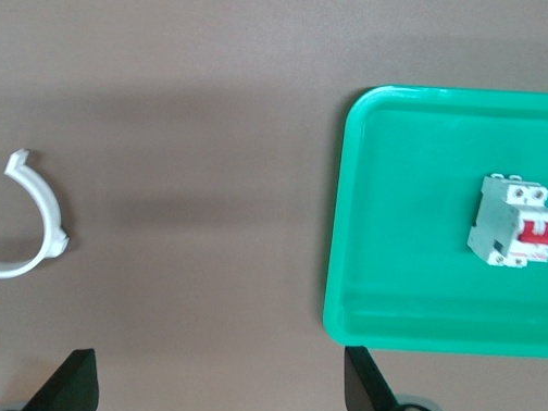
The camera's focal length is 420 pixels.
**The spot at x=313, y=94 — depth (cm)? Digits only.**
38.5

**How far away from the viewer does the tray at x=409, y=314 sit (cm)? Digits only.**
46.1

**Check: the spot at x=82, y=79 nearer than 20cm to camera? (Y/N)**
N.

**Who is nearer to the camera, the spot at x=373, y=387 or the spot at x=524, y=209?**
spot at x=373, y=387

